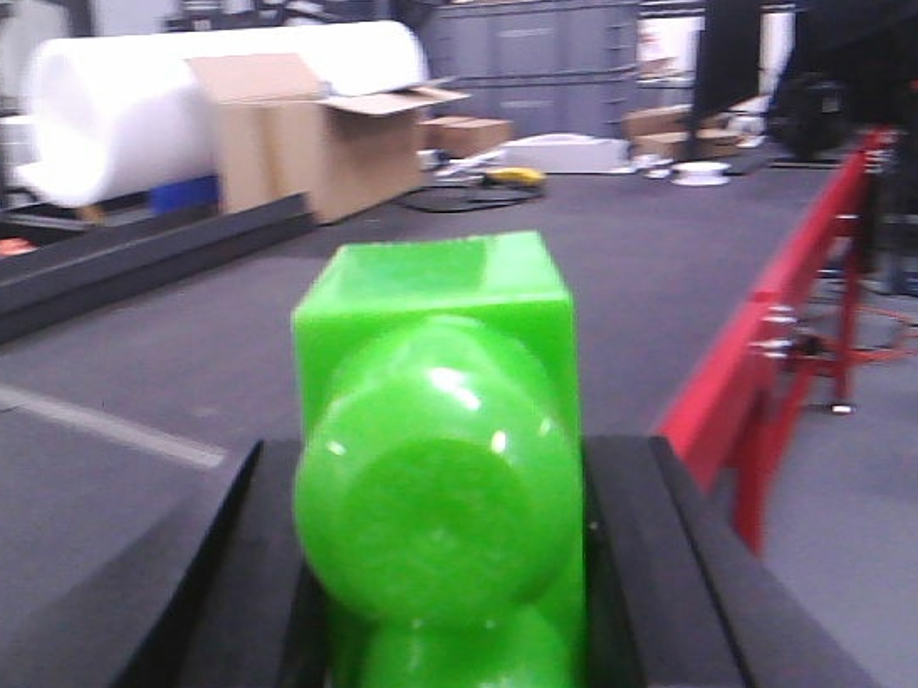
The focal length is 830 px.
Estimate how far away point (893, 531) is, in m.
2.325
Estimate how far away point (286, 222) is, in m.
1.623
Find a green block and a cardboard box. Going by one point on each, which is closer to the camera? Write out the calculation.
Green block: pixel (438, 479), depth ≈ 7.7 cm
Cardboard box: pixel (286, 138), depth ≈ 170.7 cm
Depths: 7.7 < 170.7
Closer to the camera: green block
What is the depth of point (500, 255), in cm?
11.4
